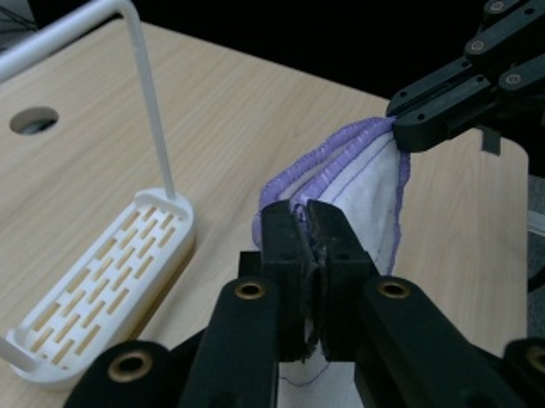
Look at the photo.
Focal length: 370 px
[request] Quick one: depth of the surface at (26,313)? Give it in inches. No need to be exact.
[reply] approximately 11 inches
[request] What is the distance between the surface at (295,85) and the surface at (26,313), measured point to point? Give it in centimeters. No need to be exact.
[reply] approximately 38 centimeters
